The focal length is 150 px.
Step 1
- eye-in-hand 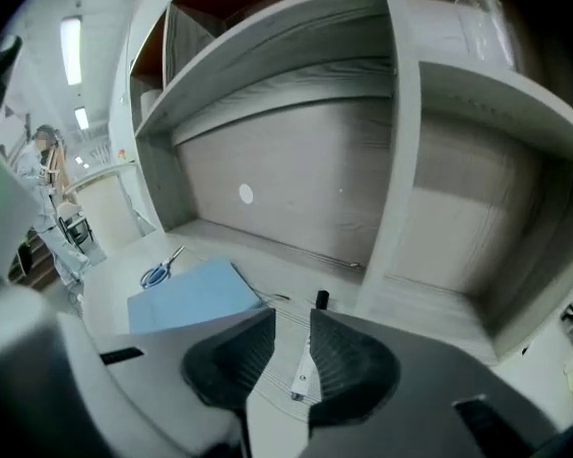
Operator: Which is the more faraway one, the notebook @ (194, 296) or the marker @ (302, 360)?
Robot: notebook
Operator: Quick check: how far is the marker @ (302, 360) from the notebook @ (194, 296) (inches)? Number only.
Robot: 7.6
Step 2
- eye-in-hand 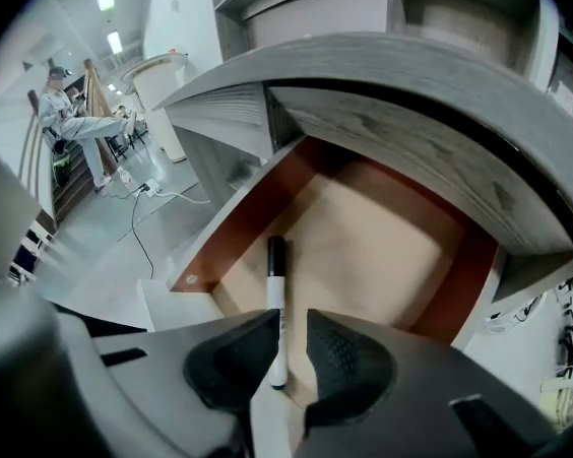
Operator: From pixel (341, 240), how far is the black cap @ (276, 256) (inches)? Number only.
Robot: 2.6
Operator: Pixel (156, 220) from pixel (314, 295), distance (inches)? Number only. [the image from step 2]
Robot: 37.3
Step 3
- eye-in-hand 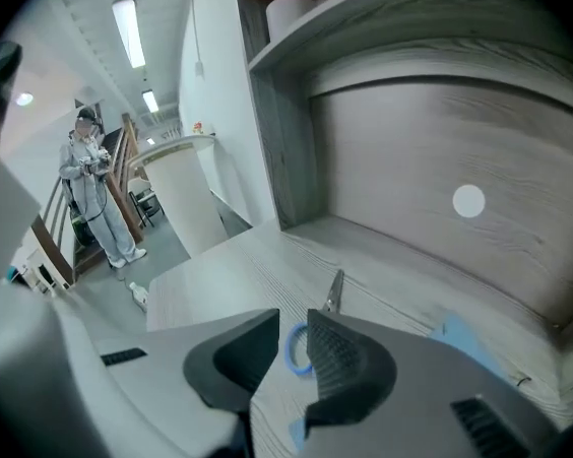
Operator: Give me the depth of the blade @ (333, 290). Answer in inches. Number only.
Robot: 7.9
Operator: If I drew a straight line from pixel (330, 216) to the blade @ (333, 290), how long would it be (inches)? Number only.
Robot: 8.5
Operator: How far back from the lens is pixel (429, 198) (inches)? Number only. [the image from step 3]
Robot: 7.3
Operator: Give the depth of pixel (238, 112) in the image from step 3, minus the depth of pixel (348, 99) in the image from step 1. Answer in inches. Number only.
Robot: 16.4
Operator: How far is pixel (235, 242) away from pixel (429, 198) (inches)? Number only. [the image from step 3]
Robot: 15.5
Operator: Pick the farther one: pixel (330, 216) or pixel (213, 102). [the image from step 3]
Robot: pixel (213, 102)
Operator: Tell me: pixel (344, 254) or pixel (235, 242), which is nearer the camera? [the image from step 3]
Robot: pixel (344, 254)
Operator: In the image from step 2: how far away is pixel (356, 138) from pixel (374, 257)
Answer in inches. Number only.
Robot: 4.0
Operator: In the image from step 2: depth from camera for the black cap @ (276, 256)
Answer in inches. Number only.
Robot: 5.6
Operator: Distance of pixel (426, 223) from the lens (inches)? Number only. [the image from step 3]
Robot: 8.0
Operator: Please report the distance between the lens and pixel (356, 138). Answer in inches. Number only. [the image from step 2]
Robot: 3.4
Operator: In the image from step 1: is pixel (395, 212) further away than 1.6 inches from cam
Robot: Yep.
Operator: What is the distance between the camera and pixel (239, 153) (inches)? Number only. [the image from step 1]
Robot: 12.4
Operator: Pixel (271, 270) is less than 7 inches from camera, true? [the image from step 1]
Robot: Nope.
